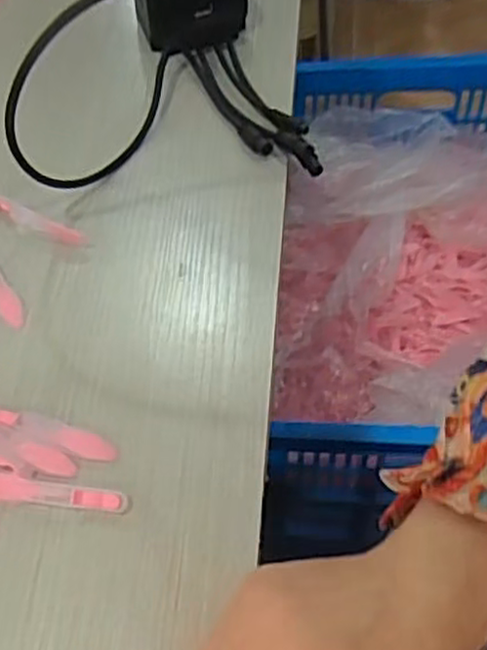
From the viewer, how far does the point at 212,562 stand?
317 mm

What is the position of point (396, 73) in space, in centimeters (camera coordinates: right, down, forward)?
(22.6, -36.6, 117.8)

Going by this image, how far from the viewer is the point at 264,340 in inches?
15.70

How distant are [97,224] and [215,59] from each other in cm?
18.9

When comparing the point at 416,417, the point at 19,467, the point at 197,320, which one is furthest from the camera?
the point at 416,417

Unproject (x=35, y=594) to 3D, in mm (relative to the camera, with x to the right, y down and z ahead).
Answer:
(-96, 124, 309)

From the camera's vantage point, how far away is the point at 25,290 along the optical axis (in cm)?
43.1

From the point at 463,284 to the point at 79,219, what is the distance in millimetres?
646

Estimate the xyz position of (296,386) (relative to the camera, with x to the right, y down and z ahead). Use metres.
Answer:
(0.065, 0.080, 0.897)

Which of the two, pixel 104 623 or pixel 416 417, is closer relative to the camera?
pixel 104 623

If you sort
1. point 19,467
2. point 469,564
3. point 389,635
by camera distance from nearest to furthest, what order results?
1. point 389,635
2. point 469,564
3. point 19,467

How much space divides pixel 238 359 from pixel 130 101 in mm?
272

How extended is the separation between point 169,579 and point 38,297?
7.73 inches

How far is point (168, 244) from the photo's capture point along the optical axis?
0.45 m

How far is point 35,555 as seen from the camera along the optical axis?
12.69 inches

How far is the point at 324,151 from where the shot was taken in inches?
44.00

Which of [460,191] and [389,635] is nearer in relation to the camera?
[389,635]

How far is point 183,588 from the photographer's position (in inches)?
12.16

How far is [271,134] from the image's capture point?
0.49 metres

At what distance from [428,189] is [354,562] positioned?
0.83 metres

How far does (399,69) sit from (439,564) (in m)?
1.04

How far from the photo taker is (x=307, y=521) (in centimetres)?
92.9

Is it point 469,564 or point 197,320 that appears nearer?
point 469,564
